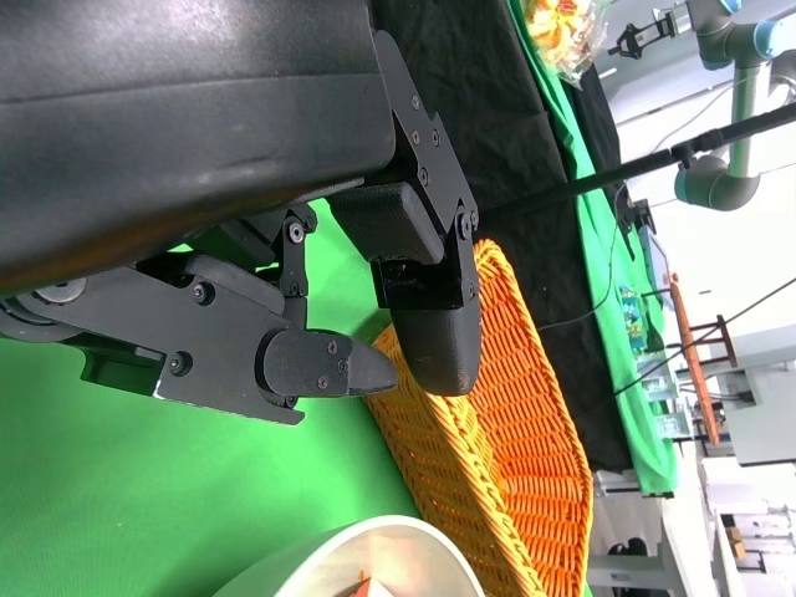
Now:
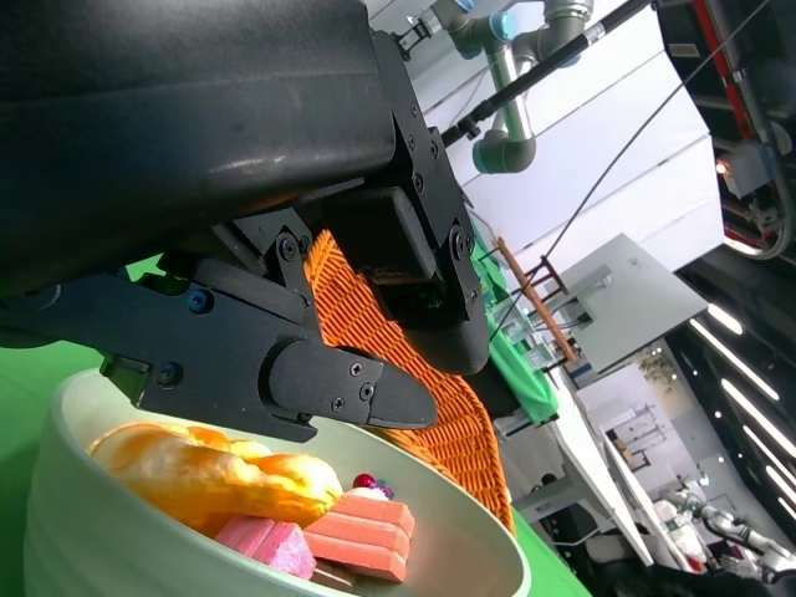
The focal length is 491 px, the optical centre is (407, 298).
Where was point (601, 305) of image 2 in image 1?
[772, 389]
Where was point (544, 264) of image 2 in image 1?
[719, 325]
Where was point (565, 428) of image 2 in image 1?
[676, 507]
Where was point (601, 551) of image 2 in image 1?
out of view
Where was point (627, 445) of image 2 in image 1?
[743, 539]
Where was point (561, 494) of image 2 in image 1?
[646, 573]
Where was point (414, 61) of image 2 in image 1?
[644, 60]
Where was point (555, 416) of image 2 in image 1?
[669, 494]
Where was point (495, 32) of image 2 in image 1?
[757, 45]
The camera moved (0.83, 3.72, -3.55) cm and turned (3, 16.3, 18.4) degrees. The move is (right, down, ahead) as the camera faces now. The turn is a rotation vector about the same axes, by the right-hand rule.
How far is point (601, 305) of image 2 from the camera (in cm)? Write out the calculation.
In image 1: (772, 389)
Lens distortion: small
Corrected for the turn = (772, 389) rotated by (-3, -16.3, -18.4) degrees = (603, 317)
Parallax in y = 317 − 305 = 12 px
Pixels from centre = 317 − 298 = 19 px
Depth = (focal length × move down − pixels from centre × move ahead) ÷ parallax = (491 × 3.72 − 19 × (-3.55)) ÷ 12 = (1826.52 − (-67.45)) ÷ 12 = 1893.97 ÷ 12 = 157.8 cm
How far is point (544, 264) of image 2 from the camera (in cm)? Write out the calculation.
In image 1: (719, 325)
Lens distortion: small
Corrected for the turn = (719, 325) rotated by (-3, -16.3, -18.4) degrees = (548, 278)
Parallax in y = 278 − 264 = 14 px
Pixels from centre = 278 − 298 = -20 px
Depth = (focal length × move down − pixels from centre × move ahead) ÷ parallax = (491 × 3.72 − (-20) × (-3.55)) ÷ 14 = (1826.52 − 71) ÷ 14 = 1755.52 ÷ 14 = 125.4 cm
